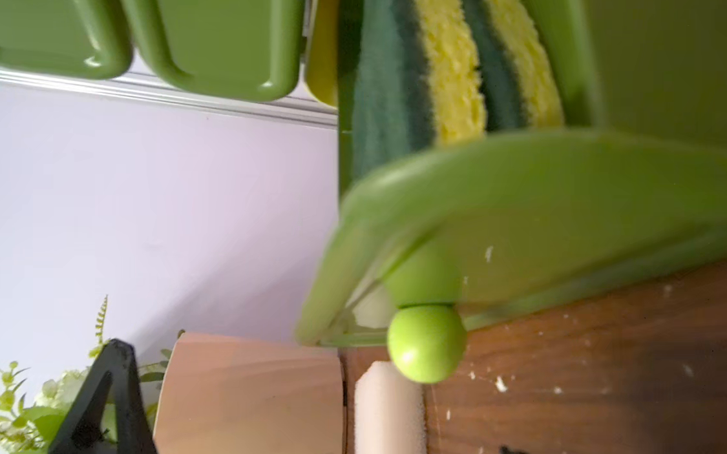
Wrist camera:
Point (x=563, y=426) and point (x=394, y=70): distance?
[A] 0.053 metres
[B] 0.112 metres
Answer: [B] 0.112 metres
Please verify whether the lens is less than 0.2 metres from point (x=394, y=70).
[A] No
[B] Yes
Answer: [B] Yes
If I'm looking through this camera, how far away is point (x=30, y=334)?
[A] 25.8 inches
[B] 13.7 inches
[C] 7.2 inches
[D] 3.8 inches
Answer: [A] 25.8 inches
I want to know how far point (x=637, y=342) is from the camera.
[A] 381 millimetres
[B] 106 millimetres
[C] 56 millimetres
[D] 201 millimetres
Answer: [B] 106 millimetres
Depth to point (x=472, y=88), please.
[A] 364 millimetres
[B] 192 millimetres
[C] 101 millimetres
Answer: [C] 101 millimetres
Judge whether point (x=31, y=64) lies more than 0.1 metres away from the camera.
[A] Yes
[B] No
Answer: [A] Yes
